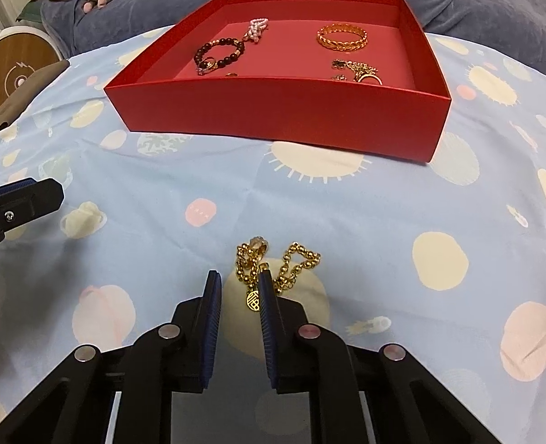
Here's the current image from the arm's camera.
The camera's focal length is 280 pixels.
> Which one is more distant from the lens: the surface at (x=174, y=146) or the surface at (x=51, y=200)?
the surface at (x=174, y=146)
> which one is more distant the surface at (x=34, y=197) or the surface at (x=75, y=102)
the surface at (x=75, y=102)
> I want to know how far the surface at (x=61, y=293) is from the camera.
about 13.7 centimetres
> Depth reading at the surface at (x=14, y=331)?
about 12.1 centimetres
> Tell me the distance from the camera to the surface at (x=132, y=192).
about 17.3 centimetres
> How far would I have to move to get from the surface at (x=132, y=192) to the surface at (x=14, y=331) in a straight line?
about 14.1 centimetres
